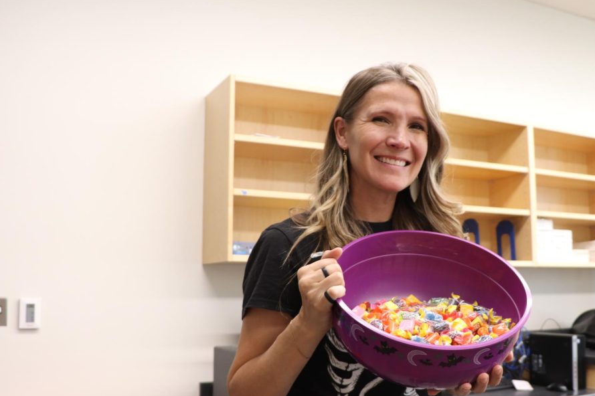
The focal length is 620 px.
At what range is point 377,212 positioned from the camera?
118 cm

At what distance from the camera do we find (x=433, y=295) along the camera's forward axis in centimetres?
117

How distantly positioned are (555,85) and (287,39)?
1.78m

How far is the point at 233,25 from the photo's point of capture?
2.80 m

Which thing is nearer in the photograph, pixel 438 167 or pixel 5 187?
pixel 438 167

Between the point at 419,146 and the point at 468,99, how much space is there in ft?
7.85

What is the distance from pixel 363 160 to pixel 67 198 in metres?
1.65

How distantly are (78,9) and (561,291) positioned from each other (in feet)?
9.41

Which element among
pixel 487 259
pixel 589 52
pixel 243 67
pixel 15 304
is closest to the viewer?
pixel 487 259

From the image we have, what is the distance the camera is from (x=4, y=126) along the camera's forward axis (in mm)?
2374

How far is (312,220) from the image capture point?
1105mm

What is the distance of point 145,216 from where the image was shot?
254 centimetres

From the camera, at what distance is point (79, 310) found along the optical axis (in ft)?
7.86

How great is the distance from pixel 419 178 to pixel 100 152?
64.6 inches

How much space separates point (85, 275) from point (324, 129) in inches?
47.6

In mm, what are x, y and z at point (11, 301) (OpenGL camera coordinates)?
(-1038, -378, -2310)

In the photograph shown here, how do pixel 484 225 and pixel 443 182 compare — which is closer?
pixel 443 182

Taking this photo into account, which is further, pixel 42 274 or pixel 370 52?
pixel 370 52

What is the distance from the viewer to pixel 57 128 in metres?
2.45

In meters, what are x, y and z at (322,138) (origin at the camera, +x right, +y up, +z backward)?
(0.12, 0.28, -2.90)

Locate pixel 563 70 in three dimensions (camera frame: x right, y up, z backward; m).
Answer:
(1.63, 0.78, -3.72)

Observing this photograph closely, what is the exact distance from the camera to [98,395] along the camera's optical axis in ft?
7.84

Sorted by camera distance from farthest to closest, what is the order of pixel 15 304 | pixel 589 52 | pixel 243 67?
pixel 589 52 > pixel 243 67 > pixel 15 304
